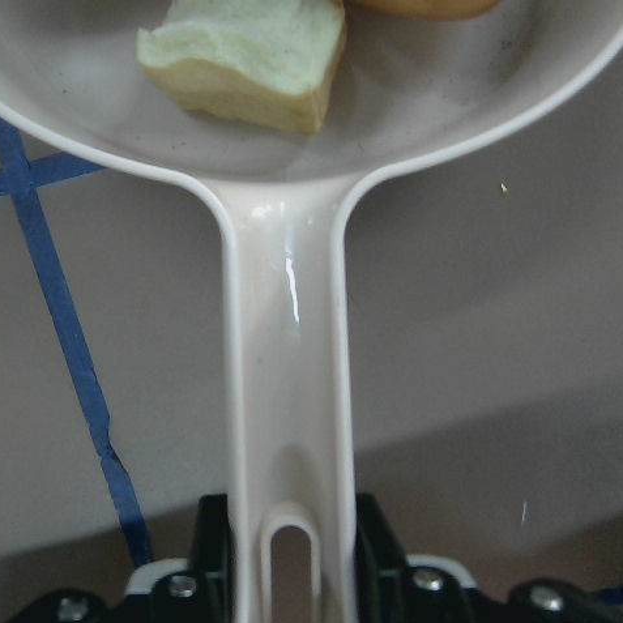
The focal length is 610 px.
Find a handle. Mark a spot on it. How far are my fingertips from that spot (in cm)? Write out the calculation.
Where the fingertips would meet: at (286, 532), depth ≈ 16.0 cm
Handle: at (289, 431), depth ≈ 15.4 cm
Ahead = object depth - fingertip depth = 15.4 - 16.0 = -0.6 cm
Right of the fingertips ≈ 0.0 cm
Down from the fingertips ≈ -2.8 cm
Total distance = √(ahead² + right² + down²) = √((-0.6)² + 0.0² + (-2.8)²) = 2.9 cm
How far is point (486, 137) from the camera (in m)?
0.16
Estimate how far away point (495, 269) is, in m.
0.23
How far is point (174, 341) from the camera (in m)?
0.24
